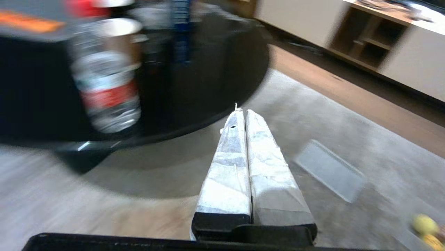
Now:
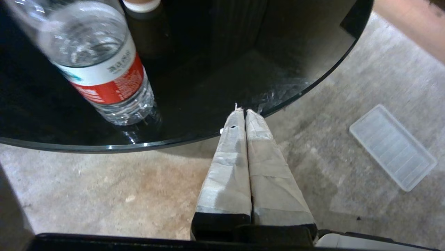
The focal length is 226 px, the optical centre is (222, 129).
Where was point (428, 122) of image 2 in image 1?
[353, 149]
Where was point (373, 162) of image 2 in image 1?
[319, 183]
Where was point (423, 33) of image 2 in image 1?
[333, 91]
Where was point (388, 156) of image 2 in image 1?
[330, 177]
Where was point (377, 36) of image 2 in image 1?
[301, 94]
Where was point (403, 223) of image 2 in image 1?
[355, 230]
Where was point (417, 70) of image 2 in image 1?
[335, 114]
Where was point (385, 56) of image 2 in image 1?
[310, 107]
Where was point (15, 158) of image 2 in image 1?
out of view
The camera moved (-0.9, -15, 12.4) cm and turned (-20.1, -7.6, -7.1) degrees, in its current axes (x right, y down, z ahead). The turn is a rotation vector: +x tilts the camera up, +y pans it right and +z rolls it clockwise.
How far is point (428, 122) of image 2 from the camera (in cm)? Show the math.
Match in image 1: (353, 149)
Lens distortion: small
With the camera's turn undone = (353, 149) rotated by (20.1, 7.6, 7.1) degrees = (401, 87)
Disparity in y = 87 - 122 = -35 px
Pixels from centre = 87 - 129 = -42 px
Depth = (focal length × move down - pixels from centre × move ahead) / disparity = (226 × (-15) - (-42) × 12.4) / (-35) = (-3390 - (-520.8)) / (-35) = -2869.2 / (-35) = 82.0 cm
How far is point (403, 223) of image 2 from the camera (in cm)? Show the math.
Match in image 1: (355, 230)
Lens distortion: small
With the camera's turn undone = (355, 230) rotated by (20.1, 7.6, 7.1) degrees = (373, 166)
Disparity in y = 166 - 223 = -57 px
Pixels from centre = 166 - 129 = 37 px
Depth = (focal length × move down - pixels from centre × move ahead) / disparity = (226 × (-15) - 37 × 12.4) / (-57) = (-3390 - 458.8) / (-57) = -3848.8 / (-57) = 67.5 cm
